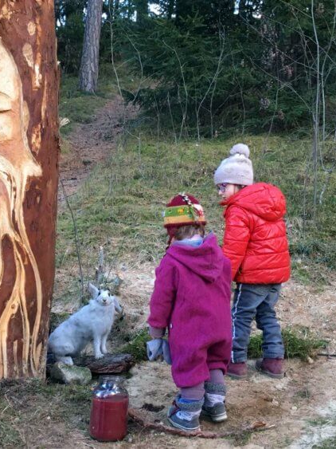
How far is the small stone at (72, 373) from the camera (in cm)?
422.3
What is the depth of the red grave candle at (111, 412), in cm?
338.7
